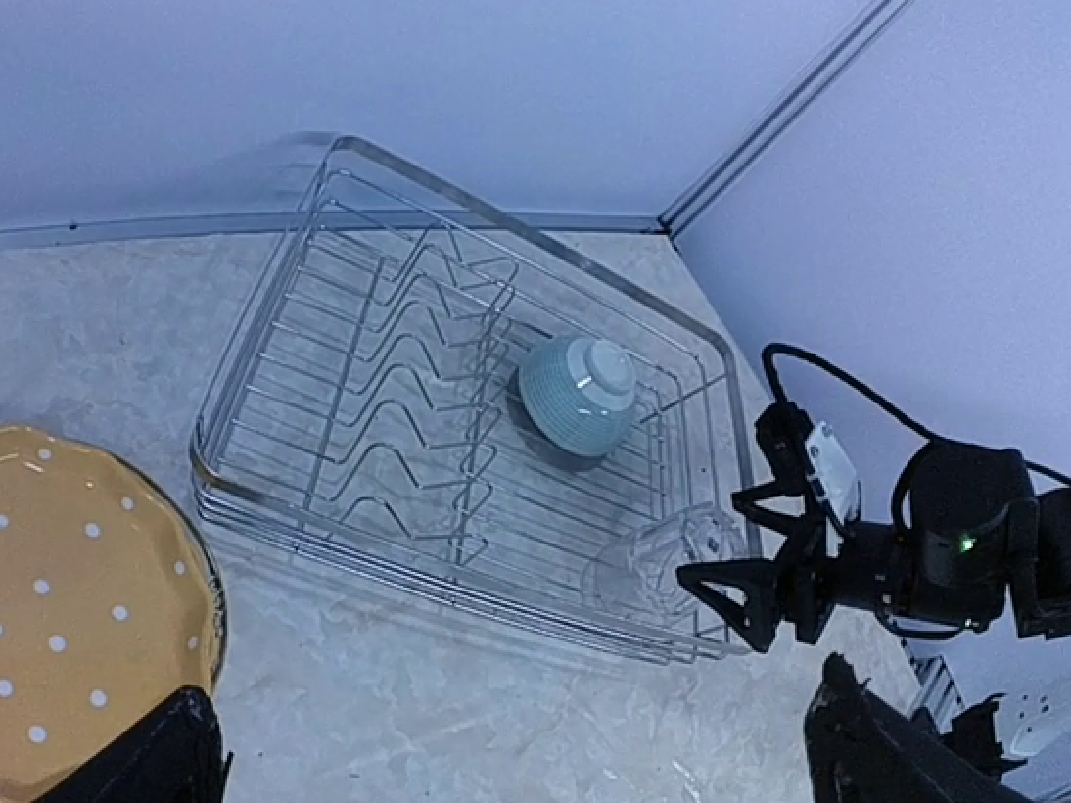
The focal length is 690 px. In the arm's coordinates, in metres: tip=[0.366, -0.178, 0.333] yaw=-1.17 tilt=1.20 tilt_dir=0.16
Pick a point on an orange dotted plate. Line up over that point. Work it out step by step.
Orange dotted plate: pixel (12, 598)
Going straight down, the gripper lands at: (211, 798)
Offset right in the image: about -0.120 m
Offset up in the image: about 0.068 m
Image right, in the arm's axes = (cos(yaw), sin(yaw)) = (cos(-1.17), sin(-1.17)) = (0.390, -0.921)
Image up, in the arm's axes = (-sin(yaw), cos(yaw)) = (0.921, 0.390)
Move = offset right * image right + offset up * image up = -0.120 * (0.390, -0.921) + 0.068 * (0.921, 0.390) = (0.016, 0.137) m
Target = tip + move = (0.366, -0.178) + (0.016, 0.137) = (0.382, -0.041) m
Distance to move = sqrt(0.016^2 + 0.137^2) = 0.138 m
Lined up before the move (within 0.02 m)? 0.138 >= 0.02, so no
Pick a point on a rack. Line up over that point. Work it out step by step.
Rack: pixel (367, 502)
Going straight down, the gripper lands at: (211, 798)
Offset right in the image: about 0.077 m
Offset up in the image: about 0.212 m
Image right, in the arm's axes = (cos(yaw), sin(yaw)) = (cos(-1.17), sin(-1.17)) = (0.390, -0.921)
Image up, in the arm's axes = (-sin(yaw), cos(yaw)) = (0.921, 0.390)
Move = offset right * image right + offset up * image up = 0.077 * (0.390, -0.921) + 0.212 * (0.921, 0.390) = (0.225, 0.012) m
Target = tip + move = (0.366, -0.178) + (0.225, 0.012) = (0.591, -0.166) m
Distance to move = sqrt(0.225^2 + 0.012^2) = 0.225 m
Lined up before the move (within 0.02 m)? 0.225 >= 0.02, so no
